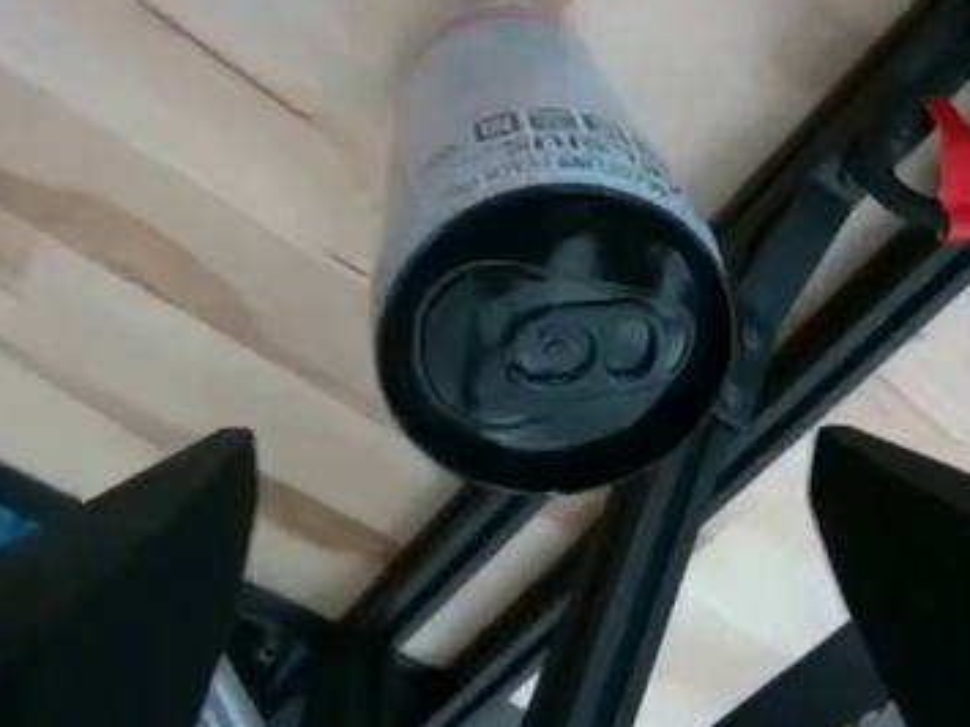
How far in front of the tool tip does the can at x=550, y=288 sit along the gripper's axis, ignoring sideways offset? Around 2.8cm forward.
